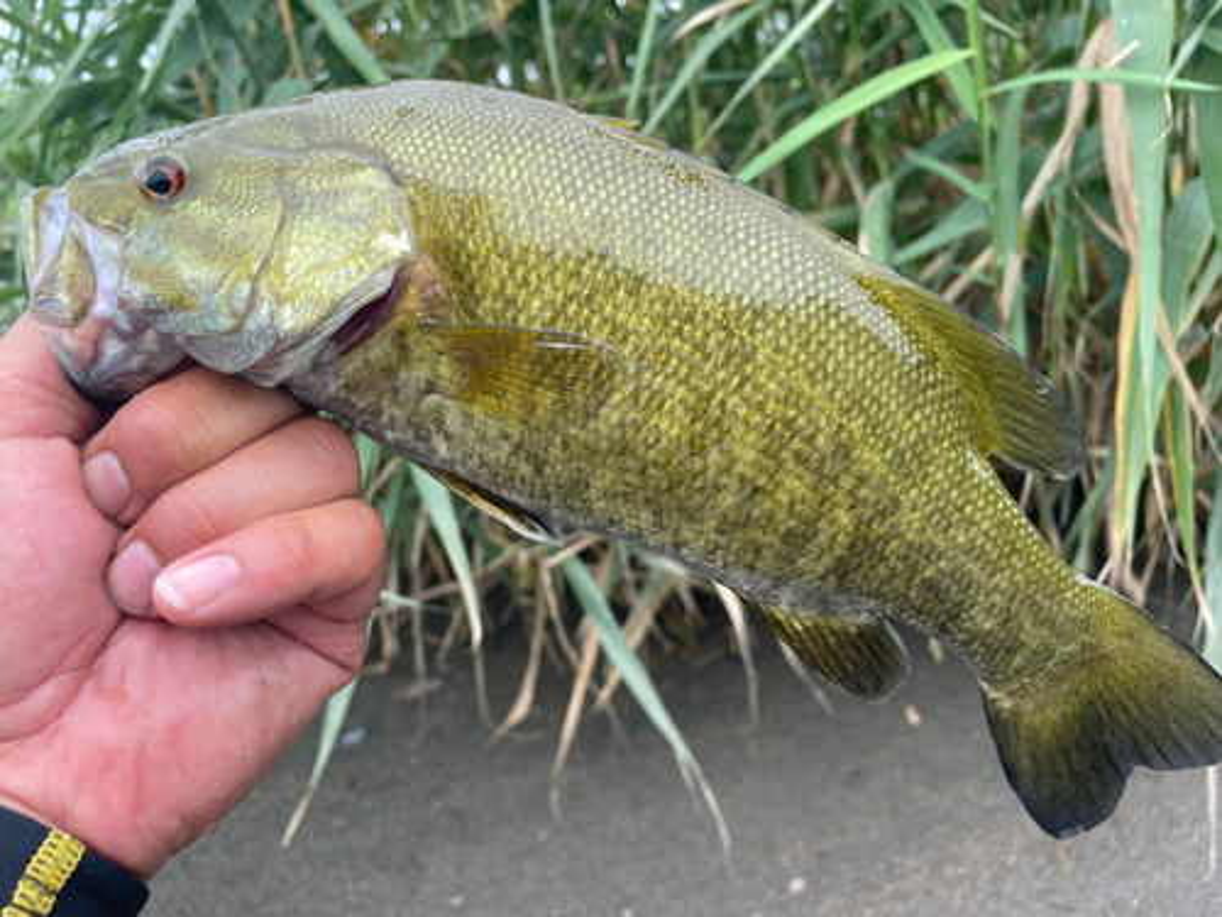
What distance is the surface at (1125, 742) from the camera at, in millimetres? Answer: 259 millimetres
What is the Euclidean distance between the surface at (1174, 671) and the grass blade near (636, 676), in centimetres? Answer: 18.8 centimetres
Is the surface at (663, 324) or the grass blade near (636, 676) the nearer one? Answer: The surface at (663, 324)
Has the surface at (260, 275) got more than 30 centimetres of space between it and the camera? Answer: No
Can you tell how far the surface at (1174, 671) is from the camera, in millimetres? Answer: 253 millimetres
